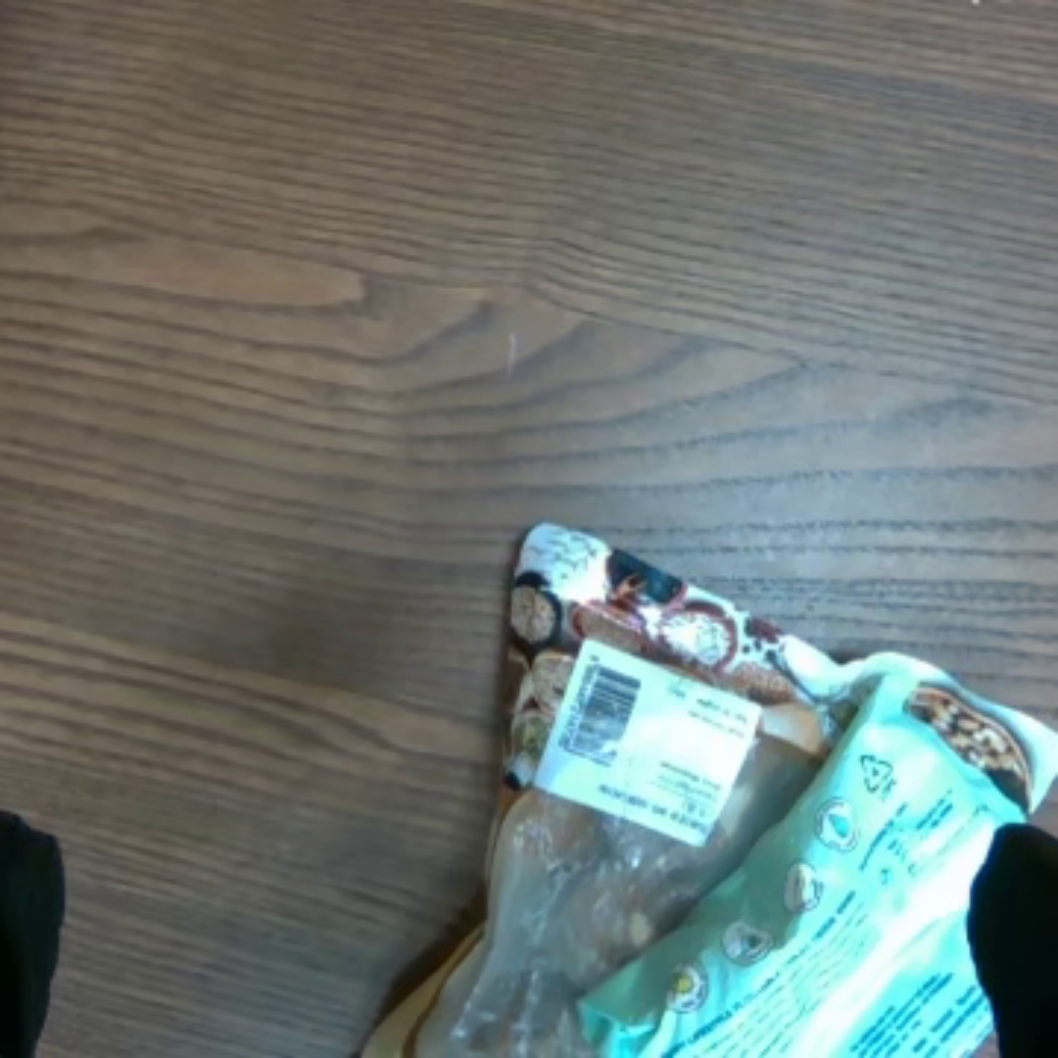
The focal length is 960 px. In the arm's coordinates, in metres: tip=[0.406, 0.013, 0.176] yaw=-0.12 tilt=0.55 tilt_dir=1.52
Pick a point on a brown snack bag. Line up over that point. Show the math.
Brown snack bag: pixel (633, 733)
Spot straight below the gripper: (523, 718)
Offset right in the image ≈ 0.028 m
Offset up in the image ≈ -0.003 m
Image right, in the arm's axes = (cos(yaw), sin(yaw)) = (cos(-0.12), sin(-0.12)) = (0.993, -0.120)
Image up, in the arm's axes = (-sin(yaw), cos(yaw)) = (0.120, 0.993)
Move = offset right * image right + offset up * image up = 0.028 * (0.993, -0.120) + (-0.003) * (0.120, 0.993) = (0.027, -0.006) m
Target = tip + move = (0.406, 0.013) + (0.027, -0.006) = (0.433, 0.007) m
Length of the move = sqrt(0.027^2 + (-0.006)^2) = 0.028 m
Already lined up (within 0.02 m)? 0.028 >= 0.02, so no
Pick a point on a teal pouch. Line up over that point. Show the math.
Teal pouch: pixel (850, 880)
Spot straight below the gripper: (523, 718)
Offset right in the image ≈ 0.078 m
Offset up in the image ≈ -0.035 m
Image right, in the arm's axes = (cos(yaw), sin(yaw)) = (cos(-0.12), sin(-0.12)) = (0.993, -0.120)
Image up, in the arm's axes = (-sin(yaw), cos(yaw)) = (0.120, 0.993)
Move = offset right * image right + offset up * image up = 0.078 * (0.993, -0.120) + (-0.035) * (0.120, 0.993) = (0.073, -0.044) m
Target = tip + move = (0.406, 0.013) + (0.073, -0.044) = (0.479, -0.031) m
Length of the move = sqrt(0.073^2 + (-0.044)^2) = 0.085 m
Already lined up (within 0.02 m)? 0.085 >= 0.02, so no
